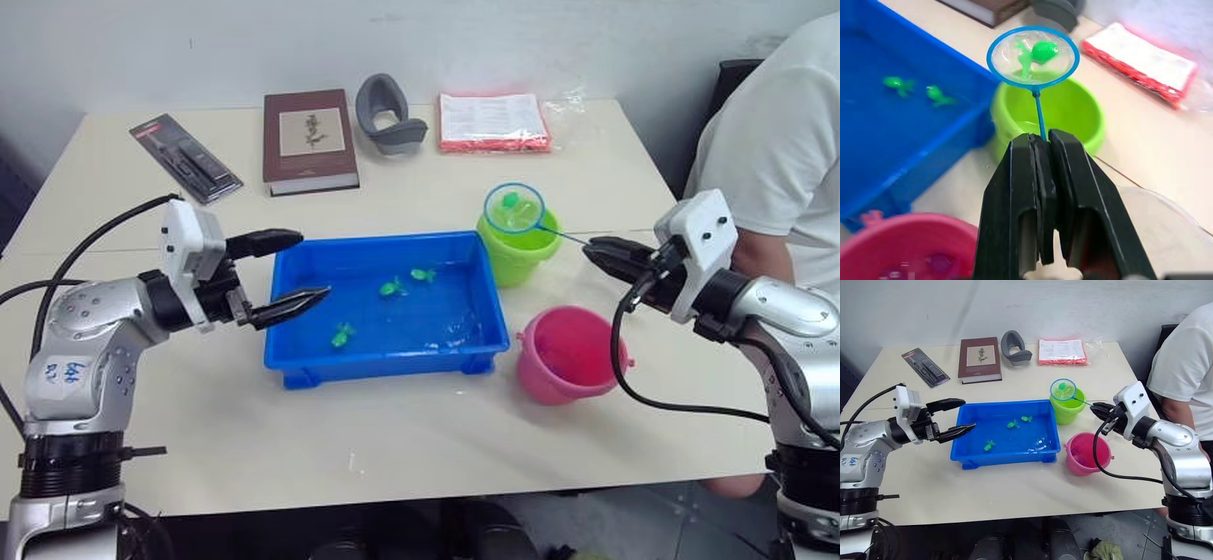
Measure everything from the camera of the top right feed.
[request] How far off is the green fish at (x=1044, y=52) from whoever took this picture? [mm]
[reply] 190 millimetres
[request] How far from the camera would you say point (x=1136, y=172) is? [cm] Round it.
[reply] 30 centimetres
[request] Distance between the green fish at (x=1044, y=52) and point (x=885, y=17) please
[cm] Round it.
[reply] 23 centimetres
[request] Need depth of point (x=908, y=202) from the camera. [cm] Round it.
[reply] 20 centimetres
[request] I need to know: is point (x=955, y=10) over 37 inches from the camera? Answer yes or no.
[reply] no
